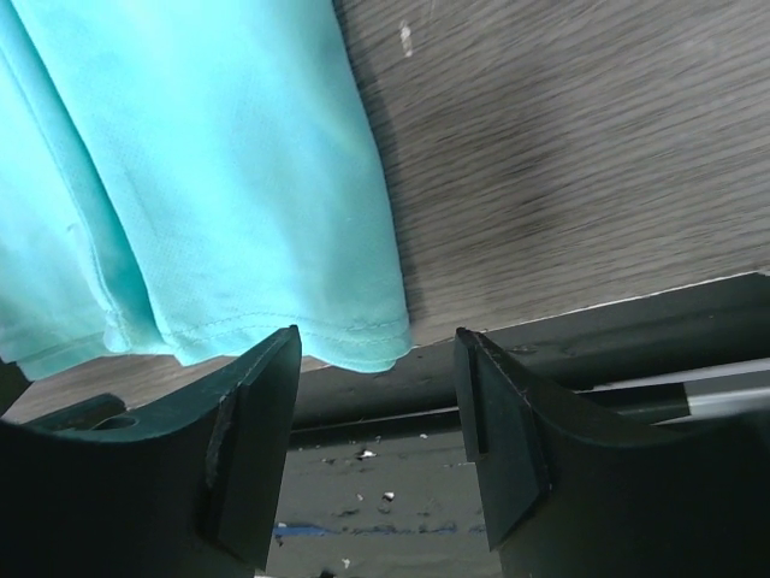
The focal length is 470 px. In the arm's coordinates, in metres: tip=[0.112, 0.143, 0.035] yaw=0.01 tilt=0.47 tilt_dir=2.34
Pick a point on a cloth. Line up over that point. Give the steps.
Cloth: at (194, 195)
Spot straight below the gripper: (392, 321)
Error right in the image ~ -0.072 m
Error up in the image ~ 0.036 m
Image right, in the arm's axes = (cos(yaw), sin(yaw)) = (cos(0.01), sin(0.01)) = (1.000, 0.010)
Image up, in the arm's axes = (-sin(yaw), cos(yaw)) = (-0.010, 1.000)
Move = error right * image right + error up * image up = -0.072 * (1.000, 0.010) + 0.036 * (-0.010, 1.000) = (-0.072, 0.035) m
New position = tip + move = (0.112, 0.143) + (-0.072, 0.035) = (0.040, 0.178) m
Distance to move = sqrt((-0.072)**2 + 0.035**2) = 0.080 m
Already lined up (within 0.02 m)? 0.080 >= 0.02, so no
